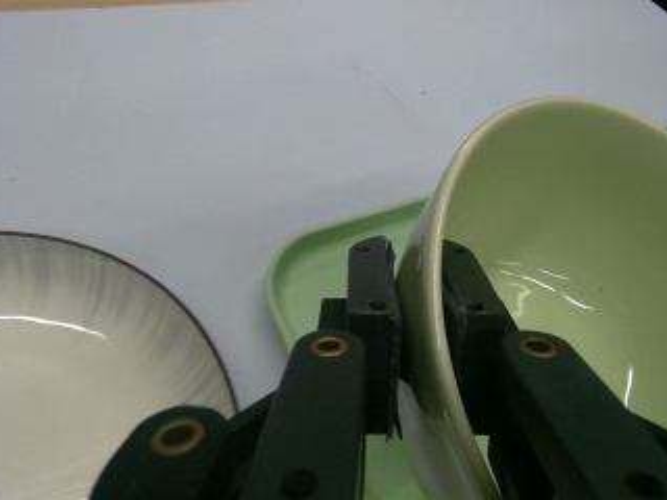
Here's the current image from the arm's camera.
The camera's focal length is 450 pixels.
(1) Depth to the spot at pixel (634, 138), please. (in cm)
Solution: Somewhere near 10.1 centimeters.
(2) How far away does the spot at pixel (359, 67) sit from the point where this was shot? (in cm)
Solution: Looks like 32.9 centimeters.
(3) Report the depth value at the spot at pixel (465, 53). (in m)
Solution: It's about 0.368 meters away.
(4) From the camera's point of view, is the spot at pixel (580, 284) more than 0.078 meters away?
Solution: Yes.
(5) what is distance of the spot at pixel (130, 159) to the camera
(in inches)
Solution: Depth: 9.5 inches.
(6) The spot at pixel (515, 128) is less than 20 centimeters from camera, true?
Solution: Yes.
